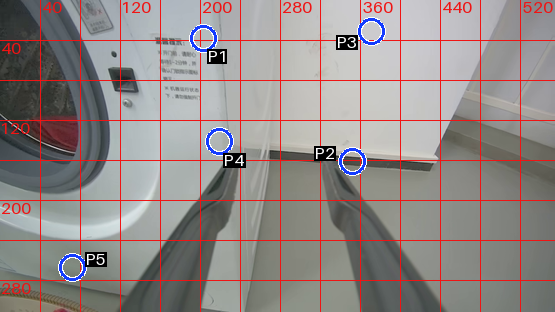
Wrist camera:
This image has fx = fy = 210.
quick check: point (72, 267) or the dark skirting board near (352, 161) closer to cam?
point (72, 267)
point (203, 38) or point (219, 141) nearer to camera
point (203, 38)
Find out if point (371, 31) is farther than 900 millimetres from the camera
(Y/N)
N
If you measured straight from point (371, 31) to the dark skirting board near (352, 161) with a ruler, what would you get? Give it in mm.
about 475 millimetres
